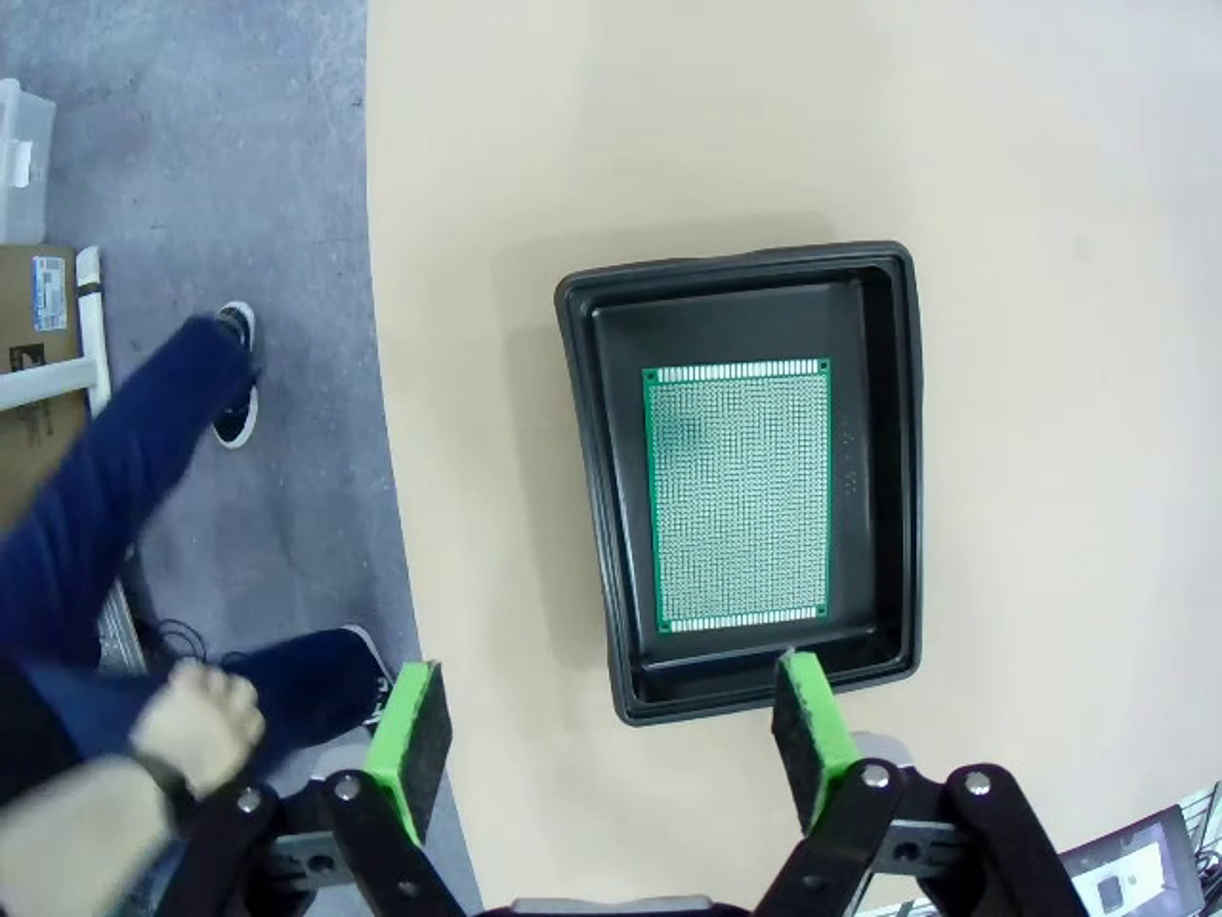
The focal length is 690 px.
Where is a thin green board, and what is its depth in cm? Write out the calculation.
Position in the image: (736, 430)
Edge pixels: (651, 501), (829, 490)
Size in pixels = √((829 - 651)² + (501 - 490)²) = 178 px
Physical size ≈ 7.8 cm
Distance = focal length × physical size / size in pixels = 690 × 7.8 / 178 = 30.2 cm
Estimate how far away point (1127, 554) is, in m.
0.31
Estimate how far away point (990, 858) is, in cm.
7.4
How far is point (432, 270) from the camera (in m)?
0.27
